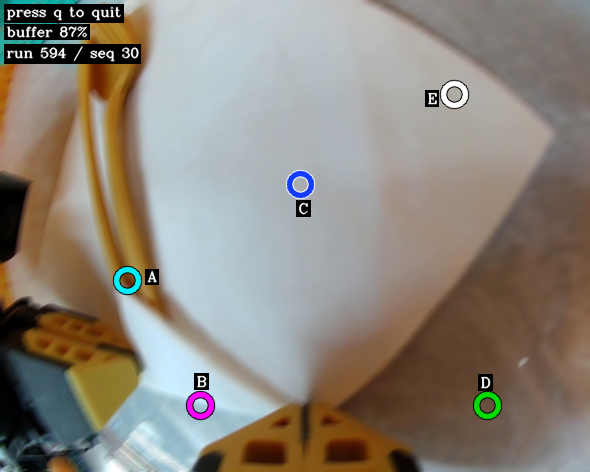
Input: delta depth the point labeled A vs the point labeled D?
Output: by 1.7 in
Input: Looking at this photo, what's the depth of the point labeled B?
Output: About 4.7 in from the camera.
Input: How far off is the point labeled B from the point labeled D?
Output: I'd say 4.5 in.
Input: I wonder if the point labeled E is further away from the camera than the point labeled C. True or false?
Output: False
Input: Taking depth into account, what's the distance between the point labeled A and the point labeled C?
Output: That's roughly 3.2 in.
